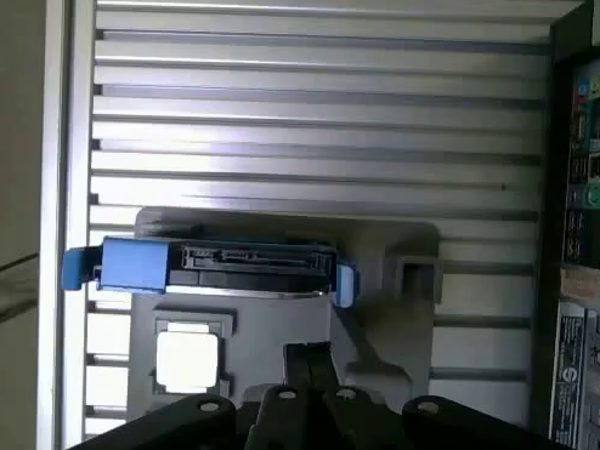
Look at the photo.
is the disk seen at x=245, y=263 further away than 8 cm from cam
yes
Based on this photo, what's the distance between point x=313, y=176 and the disk seen at x=245, y=263? Answer in centimetres.
16.4 cm
Give me the range from the camera to point x=225, y=97. Answer in centimetres.
34.1 cm
What's the z-distance of point x=418, y=285 from the camera? Answer in centimetres.
34.1 cm
What's the range from the camera to point x=581, y=437? Answer in centimetres.
33.8 cm
